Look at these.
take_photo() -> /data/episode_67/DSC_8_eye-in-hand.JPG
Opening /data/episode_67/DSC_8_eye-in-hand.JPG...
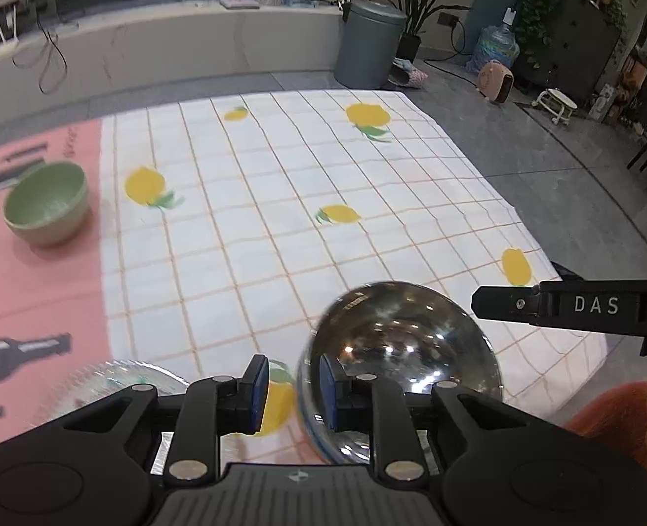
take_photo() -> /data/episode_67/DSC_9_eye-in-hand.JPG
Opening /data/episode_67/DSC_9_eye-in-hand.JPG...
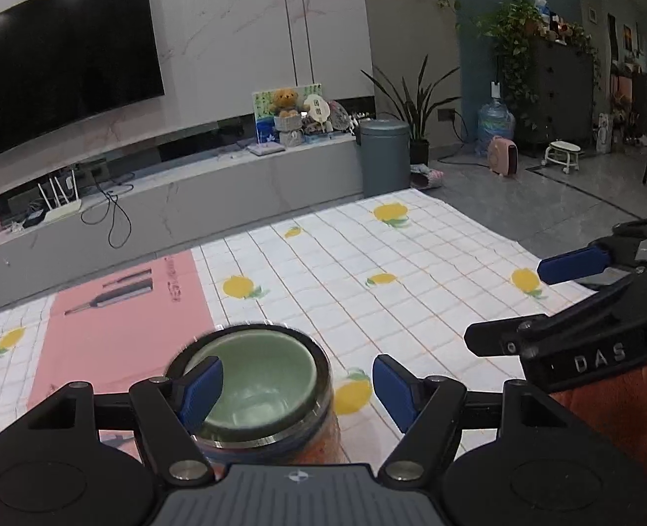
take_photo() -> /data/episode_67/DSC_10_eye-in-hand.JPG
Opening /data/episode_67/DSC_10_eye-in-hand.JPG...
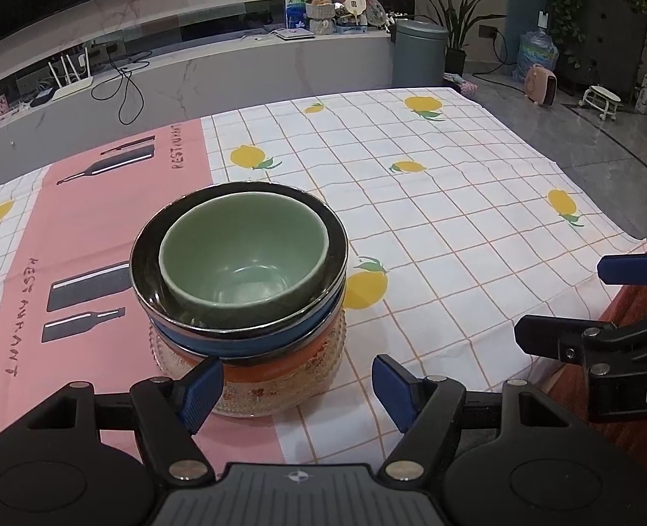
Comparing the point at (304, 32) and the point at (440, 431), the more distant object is the point at (304, 32).
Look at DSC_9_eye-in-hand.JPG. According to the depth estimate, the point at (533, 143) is 233.1 cm from the camera.
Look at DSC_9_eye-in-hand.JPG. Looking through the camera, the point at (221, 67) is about 154.8 cm away.
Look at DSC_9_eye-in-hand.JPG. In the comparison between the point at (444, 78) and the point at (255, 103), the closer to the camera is the point at (255, 103).
